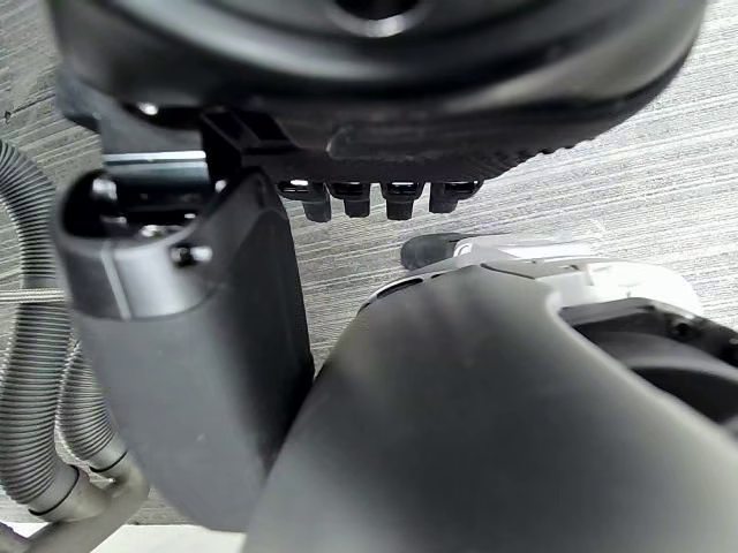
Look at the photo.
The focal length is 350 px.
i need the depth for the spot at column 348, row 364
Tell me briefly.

Estimated at 9.9 cm.

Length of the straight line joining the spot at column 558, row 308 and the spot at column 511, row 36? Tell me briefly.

Around 11.3 cm, point to point.

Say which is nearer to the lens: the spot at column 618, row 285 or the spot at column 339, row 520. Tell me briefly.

The nearer one is the spot at column 339, row 520.

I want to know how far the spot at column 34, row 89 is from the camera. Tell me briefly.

77.8 cm.

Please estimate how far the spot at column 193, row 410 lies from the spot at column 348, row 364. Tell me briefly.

I'd say 4.4 cm.

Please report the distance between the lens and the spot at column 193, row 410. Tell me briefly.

That's 6.2 cm.

